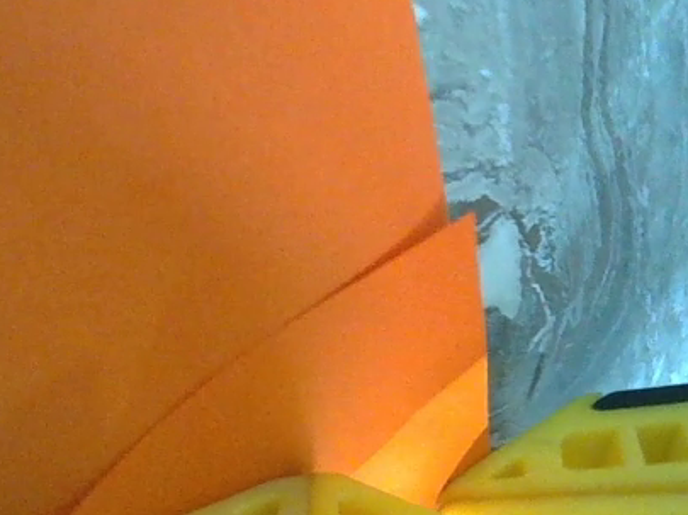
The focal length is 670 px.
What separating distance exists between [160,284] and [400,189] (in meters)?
0.04

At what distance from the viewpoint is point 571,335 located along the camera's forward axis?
0.473ft

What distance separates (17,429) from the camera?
0.191ft

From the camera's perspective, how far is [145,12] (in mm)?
58

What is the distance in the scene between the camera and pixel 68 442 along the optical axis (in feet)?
0.20

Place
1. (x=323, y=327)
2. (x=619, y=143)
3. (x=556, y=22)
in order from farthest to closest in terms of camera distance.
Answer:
(x=619, y=143) > (x=556, y=22) > (x=323, y=327)

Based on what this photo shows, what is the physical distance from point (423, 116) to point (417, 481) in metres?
0.06

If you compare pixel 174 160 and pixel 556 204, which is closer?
pixel 174 160

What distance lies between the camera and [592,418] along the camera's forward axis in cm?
12.8

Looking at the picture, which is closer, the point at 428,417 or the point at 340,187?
the point at 340,187

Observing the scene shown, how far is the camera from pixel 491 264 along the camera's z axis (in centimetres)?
11.3

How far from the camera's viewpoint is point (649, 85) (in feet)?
0.46

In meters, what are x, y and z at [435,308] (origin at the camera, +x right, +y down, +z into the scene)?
(0.014, 0.008, 0.102)

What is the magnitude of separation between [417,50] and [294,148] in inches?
0.93

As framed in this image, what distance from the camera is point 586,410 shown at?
0.428 feet

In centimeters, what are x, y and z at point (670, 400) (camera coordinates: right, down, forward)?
(6.0, 2.6, 12.7)

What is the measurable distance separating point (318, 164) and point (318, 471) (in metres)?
0.04
